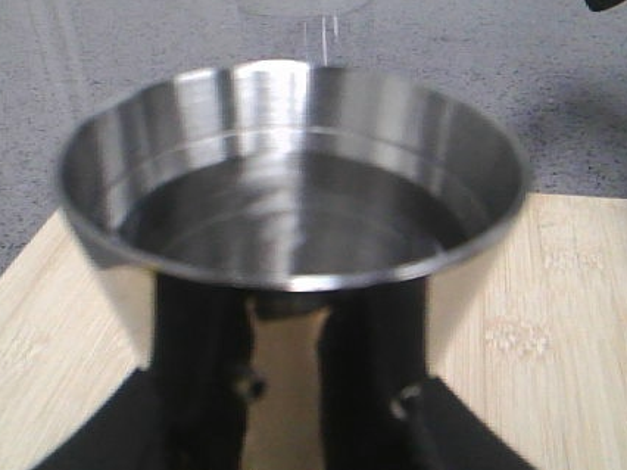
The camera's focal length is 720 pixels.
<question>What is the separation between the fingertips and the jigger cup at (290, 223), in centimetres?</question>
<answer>2.5 centimetres.</answer>
